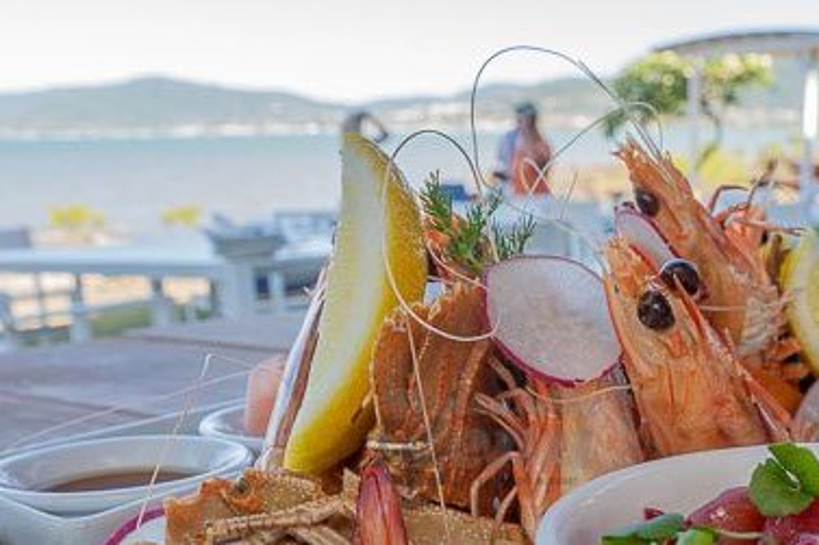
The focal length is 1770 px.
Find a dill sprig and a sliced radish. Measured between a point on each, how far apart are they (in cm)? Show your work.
Dill sprig: at (472, 229), depth ~ 45.6 cm
Sliced radish: at (552, 318), depth ~ 43.6 cm
Offset in the image plane ~ 3.1 cm
Depth offset = 45.6 - 43.6 = 2.0 cm
Total distance = sqrt(offset in the image plane**2 + depth offset**2) = sqrt(3.1**2 + 2.0**2) = 3.7 cm
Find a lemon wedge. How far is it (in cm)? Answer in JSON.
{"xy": [355, 305], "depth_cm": 43.9}
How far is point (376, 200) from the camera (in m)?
0.441
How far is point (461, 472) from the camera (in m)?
0.444
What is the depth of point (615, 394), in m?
0.452
